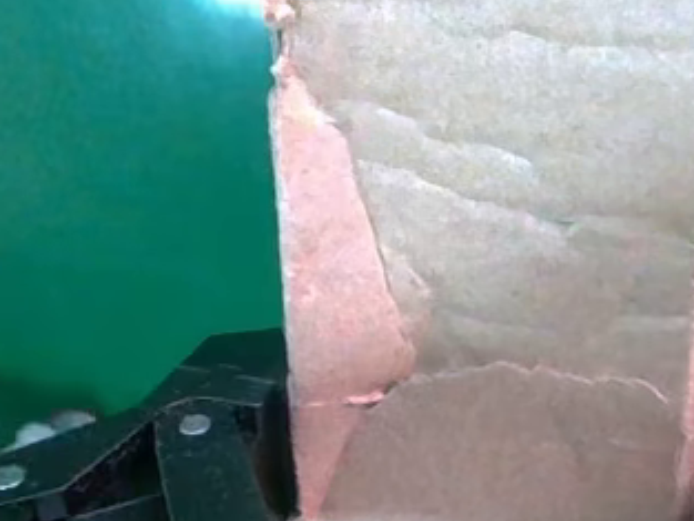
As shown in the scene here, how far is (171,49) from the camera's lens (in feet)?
4.42

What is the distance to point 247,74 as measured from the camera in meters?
1.32

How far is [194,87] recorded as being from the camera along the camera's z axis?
1361 millimetres

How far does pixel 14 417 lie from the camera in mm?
1856

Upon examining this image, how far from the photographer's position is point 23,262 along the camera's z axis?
1657 millimetres

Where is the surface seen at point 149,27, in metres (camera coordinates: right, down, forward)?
(-0.271, -0.321, 1.350)

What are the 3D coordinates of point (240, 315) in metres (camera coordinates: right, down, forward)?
(-0.164, 0.087, 1.511)

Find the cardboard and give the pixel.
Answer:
(513, 242)

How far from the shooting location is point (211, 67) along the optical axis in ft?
4.37

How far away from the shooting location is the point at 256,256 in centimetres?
144.5

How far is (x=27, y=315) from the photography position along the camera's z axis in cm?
171.3
